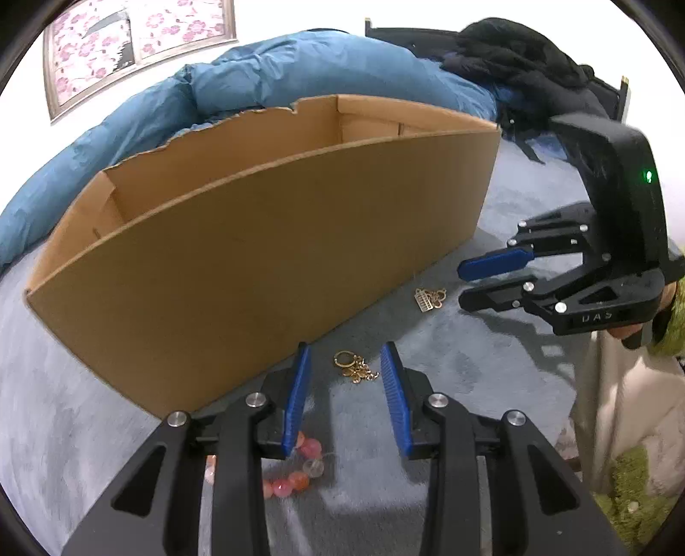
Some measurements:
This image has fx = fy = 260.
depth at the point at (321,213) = 103 mm.
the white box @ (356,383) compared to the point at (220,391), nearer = No white box in view.
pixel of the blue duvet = (278,77)
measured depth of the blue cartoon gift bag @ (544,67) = Can't see any blue cartoon gift bag.
